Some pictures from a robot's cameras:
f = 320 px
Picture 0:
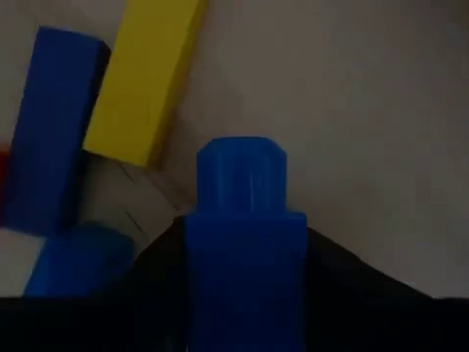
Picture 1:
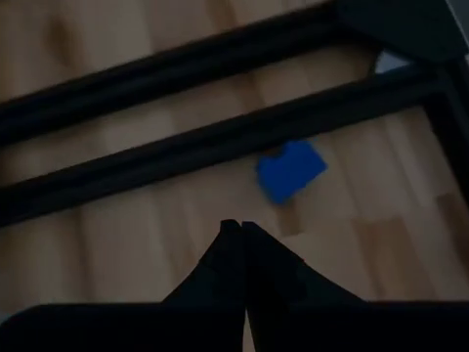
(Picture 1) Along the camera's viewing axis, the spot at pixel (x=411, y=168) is one hundred ninety-seven millimetres out.
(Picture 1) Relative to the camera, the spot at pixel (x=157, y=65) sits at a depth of one hundred ninety millimetres.
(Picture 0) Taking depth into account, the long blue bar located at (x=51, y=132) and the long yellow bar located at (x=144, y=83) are thirty-eight millimetres apart.
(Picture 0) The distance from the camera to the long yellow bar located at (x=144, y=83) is one hundred ten millimetres.
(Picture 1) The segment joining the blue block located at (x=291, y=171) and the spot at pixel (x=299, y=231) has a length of thirty-eight millimetres.
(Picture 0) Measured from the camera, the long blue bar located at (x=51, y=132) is one hundred ten millimetres away.
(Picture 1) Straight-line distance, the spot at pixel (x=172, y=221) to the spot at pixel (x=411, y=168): one hundred forty-nine millimetres.
